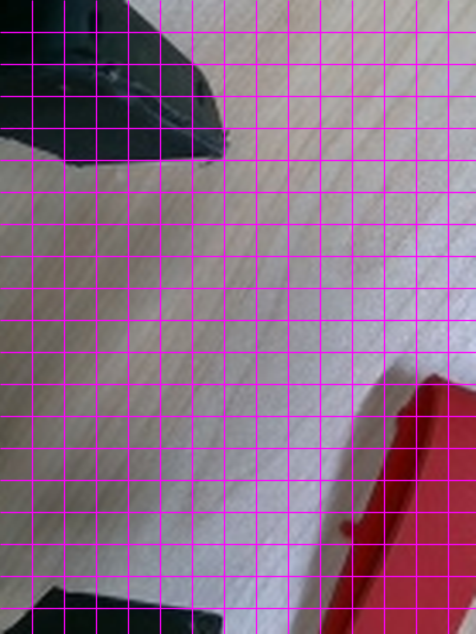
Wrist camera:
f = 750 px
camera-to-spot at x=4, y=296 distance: 114 mm
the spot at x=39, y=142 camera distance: 86 mm
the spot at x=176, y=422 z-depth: 120 mm
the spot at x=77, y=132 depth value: 83 mm
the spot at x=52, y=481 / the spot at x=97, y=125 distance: 60 mm
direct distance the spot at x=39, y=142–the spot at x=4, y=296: 36 mm
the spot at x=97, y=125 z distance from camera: 81 mm
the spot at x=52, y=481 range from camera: 117 mm
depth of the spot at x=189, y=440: 120 mm
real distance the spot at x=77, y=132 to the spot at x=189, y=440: 56 mm
